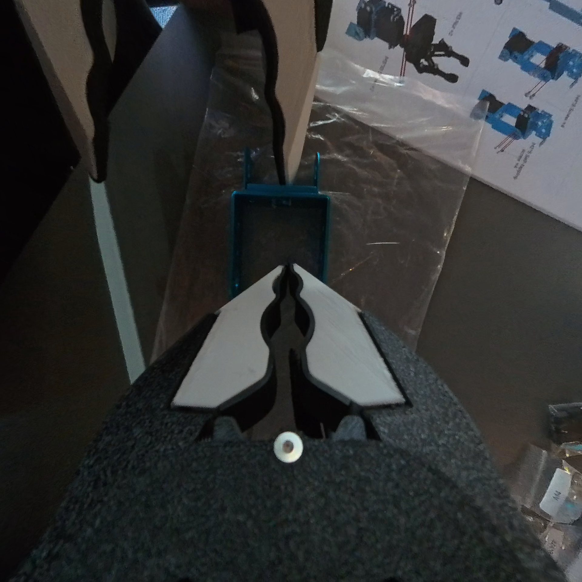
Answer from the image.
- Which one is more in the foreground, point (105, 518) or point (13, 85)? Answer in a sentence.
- Point (105, 518) is nearer the lens.
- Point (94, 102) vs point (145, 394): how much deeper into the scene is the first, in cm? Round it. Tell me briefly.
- About 4 cm further away.
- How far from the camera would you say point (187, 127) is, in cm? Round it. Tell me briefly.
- 16 cm.
